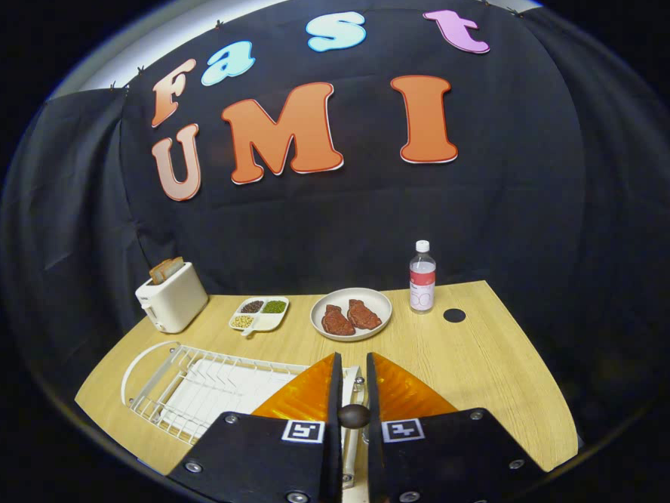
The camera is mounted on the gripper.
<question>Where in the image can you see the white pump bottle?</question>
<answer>Not visible.</answer>
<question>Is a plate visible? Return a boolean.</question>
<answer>True</answer>
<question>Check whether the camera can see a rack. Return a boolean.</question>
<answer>True</answer>
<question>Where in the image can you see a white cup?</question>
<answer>Not visible.</answer>
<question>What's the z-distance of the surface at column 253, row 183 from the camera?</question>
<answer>67.3cm.</answer>
